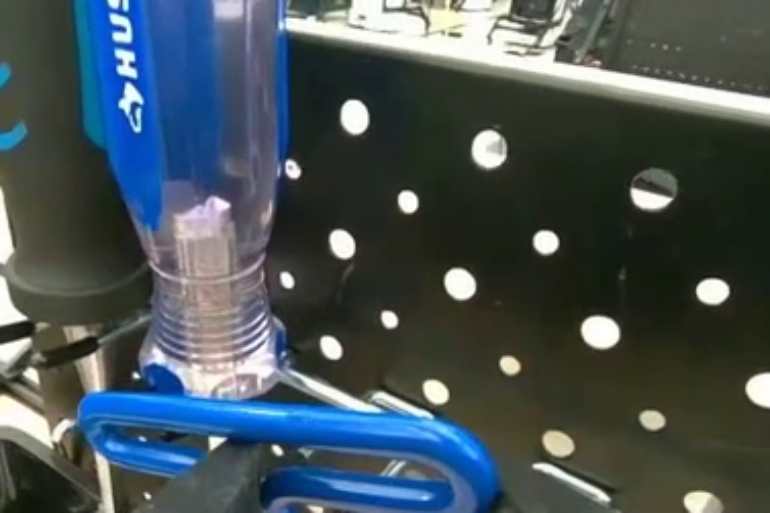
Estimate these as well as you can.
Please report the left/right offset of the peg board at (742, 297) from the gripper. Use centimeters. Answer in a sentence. Measured left/right from the fingertips, the peg board at (742, 297) sits 7.6 cm to the right.
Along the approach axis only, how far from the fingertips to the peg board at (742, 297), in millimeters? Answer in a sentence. Along the tool axis, the peg board at (742, 297) sits beyond the tool tip by 25 mm.
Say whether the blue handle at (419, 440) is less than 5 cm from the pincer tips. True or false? true
